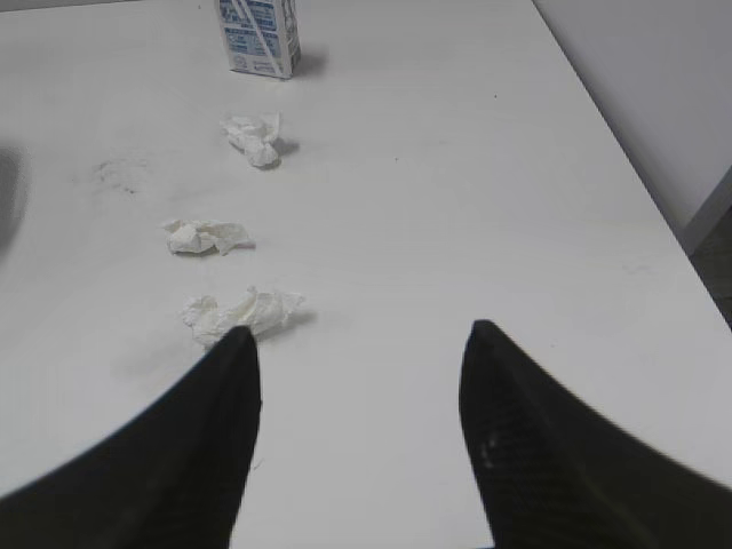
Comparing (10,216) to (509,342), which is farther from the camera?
(10,216)

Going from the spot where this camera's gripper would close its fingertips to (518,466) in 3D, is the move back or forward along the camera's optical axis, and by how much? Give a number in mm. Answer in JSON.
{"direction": "back", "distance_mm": 35}

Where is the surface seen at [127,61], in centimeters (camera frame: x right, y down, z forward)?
(-24.7, -19.7, 58.0)

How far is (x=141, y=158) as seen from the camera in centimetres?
49.2

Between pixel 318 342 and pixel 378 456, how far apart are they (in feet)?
0.280

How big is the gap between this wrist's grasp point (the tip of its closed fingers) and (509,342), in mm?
33

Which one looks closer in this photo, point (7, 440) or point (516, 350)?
point (516, 350)

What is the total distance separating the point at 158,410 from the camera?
0.086 metres

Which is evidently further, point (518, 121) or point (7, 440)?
point (518, 121)

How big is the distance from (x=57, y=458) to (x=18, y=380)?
6.6 centimetres

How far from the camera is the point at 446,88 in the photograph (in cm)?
53.5

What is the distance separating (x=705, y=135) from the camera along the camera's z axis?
1.408 ft

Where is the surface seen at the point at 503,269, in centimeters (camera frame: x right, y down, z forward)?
(9.9, 1.1, 40.9)

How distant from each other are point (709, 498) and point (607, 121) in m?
0.544

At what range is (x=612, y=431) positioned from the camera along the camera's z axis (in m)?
0.079

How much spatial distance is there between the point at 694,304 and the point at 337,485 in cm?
26.6

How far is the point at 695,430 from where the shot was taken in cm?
33.5

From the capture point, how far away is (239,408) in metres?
0.103

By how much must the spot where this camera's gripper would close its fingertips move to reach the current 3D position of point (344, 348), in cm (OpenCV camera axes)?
(-1.5, 3.8, 25.5)

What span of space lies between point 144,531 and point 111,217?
1.430ft

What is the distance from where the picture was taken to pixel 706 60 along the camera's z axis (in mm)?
420

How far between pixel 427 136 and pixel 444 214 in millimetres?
90

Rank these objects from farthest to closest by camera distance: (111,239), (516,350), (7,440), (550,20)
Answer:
(550,20)
(111,239)
(7,440)
(516,350)

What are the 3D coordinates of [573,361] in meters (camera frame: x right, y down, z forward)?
(0.132, 0.070, 0.364)

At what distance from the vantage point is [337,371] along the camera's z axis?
36.6cm

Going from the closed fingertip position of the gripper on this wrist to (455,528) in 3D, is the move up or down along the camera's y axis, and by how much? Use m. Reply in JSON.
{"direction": "down", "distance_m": 0.125}

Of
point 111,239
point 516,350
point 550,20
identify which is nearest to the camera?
point 516,350
